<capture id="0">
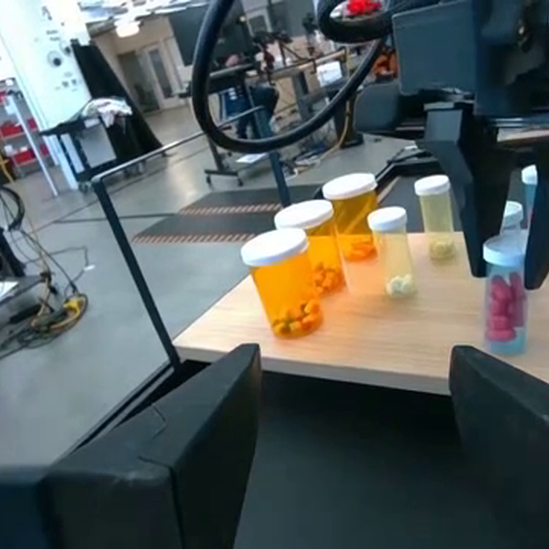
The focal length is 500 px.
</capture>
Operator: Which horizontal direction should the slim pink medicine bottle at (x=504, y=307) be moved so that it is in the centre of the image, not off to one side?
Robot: Left
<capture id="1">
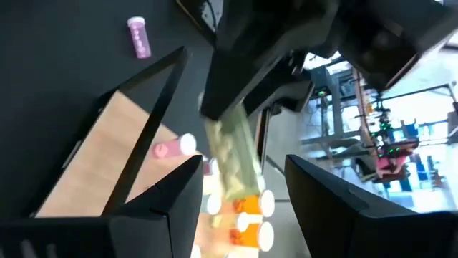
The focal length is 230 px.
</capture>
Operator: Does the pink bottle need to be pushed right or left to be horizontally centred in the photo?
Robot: Right
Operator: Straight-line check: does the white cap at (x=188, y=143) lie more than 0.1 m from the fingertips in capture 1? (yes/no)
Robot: Yes
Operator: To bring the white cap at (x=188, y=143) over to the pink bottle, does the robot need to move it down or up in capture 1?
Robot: Up
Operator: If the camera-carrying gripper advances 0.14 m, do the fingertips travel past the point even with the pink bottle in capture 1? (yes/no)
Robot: No
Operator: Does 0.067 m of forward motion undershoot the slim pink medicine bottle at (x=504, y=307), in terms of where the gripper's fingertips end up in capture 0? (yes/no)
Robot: Yes
